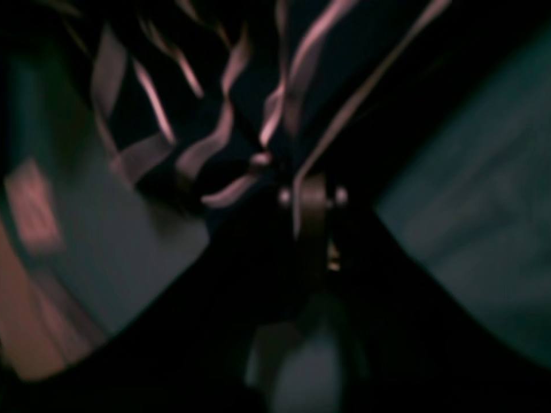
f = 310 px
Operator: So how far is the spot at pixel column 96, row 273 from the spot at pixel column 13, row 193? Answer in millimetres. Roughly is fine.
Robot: 185 millimeters
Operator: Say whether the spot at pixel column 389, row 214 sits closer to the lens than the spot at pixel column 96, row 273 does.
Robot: Yes
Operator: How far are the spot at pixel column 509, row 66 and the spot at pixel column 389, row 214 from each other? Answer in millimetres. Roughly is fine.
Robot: 51 millimeters
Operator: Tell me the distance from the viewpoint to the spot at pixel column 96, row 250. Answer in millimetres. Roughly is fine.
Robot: 251 millimeters
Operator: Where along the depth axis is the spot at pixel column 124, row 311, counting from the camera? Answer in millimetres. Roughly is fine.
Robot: 233 millimeters
